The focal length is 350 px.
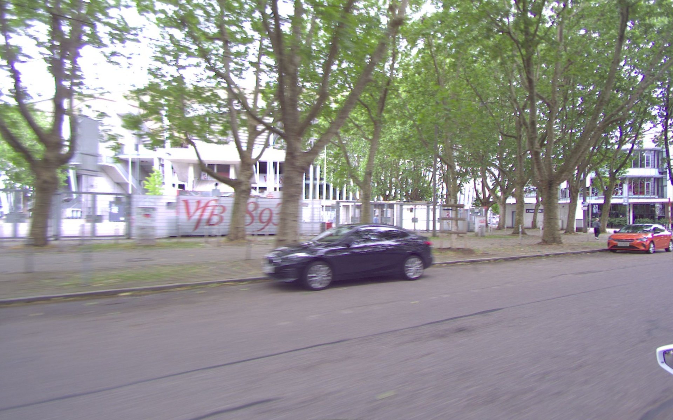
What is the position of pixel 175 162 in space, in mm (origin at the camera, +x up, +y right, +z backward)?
(8713, -29392, -62023)

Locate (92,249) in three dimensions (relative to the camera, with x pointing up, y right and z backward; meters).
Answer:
(-1.32, -9.18, -12.86)

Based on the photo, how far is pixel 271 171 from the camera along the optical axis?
232 feet

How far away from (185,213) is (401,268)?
1729cm

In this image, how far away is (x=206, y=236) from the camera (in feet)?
63.7

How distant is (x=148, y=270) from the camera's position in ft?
29.1

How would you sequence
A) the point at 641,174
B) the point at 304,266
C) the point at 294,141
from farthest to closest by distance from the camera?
the point at 641,174, the point at 294,141, the point at 304,266

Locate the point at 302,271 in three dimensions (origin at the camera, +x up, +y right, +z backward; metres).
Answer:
(-1.22, -0.79, -7.42)

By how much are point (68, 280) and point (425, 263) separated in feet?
27.3

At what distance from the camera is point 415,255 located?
29.2ft

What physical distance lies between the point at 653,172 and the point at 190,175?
262 ft

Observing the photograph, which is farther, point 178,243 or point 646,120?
point 646,120

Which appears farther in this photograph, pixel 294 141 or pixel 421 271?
pixel 294 141

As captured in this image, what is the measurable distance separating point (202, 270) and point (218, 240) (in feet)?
23.1

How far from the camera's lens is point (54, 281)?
24.8 ft

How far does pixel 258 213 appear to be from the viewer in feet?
79.1

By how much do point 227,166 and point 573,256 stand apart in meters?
62.4

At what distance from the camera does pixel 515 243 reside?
60.3 feet

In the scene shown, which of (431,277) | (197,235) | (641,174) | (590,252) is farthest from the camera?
(641,174)

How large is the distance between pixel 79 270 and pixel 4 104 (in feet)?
43.9

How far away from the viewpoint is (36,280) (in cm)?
766

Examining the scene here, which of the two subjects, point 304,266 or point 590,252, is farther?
point 590,252

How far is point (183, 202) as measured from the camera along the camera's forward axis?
21.6 metres
